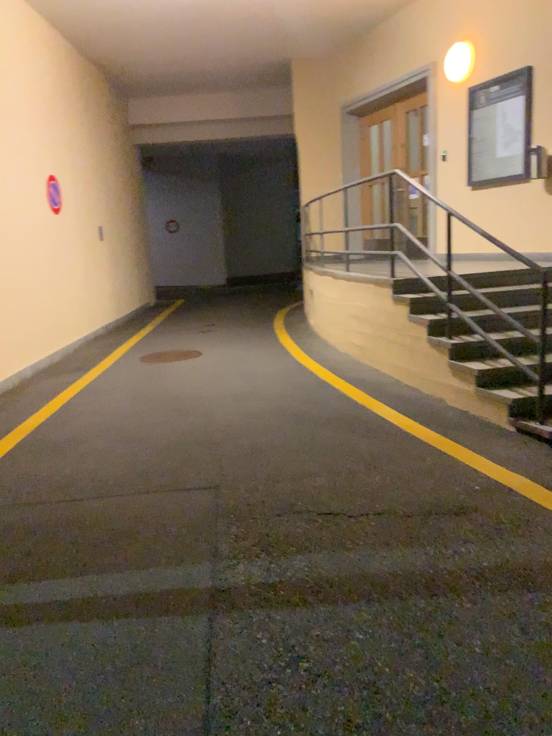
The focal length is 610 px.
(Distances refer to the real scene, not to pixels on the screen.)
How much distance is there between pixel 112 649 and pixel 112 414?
2845mm

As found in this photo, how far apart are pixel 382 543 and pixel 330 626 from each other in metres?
0.63

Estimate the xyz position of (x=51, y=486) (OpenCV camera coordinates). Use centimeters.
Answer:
(-131, 74, 360)

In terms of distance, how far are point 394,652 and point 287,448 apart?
1.96 metres

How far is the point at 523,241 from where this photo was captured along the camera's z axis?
4.56 m

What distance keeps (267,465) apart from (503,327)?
2281 millimetres

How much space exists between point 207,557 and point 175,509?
0.52 metres

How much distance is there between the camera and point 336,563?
2688mm

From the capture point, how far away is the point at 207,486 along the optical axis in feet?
11.5

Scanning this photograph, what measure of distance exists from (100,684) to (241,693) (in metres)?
0.49

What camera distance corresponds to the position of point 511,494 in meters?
3.22

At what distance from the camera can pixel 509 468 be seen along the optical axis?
3535 millimetres

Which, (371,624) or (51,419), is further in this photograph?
(51,419)

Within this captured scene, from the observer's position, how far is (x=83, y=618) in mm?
2412

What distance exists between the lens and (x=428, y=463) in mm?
3654

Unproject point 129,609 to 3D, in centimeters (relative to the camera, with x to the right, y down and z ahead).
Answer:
(-58, 100, 245)

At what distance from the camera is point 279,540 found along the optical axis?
289 centimetres

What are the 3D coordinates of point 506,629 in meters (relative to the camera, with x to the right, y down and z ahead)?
(0.84, 0.97, 2.22)

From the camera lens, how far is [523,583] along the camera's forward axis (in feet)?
8.15
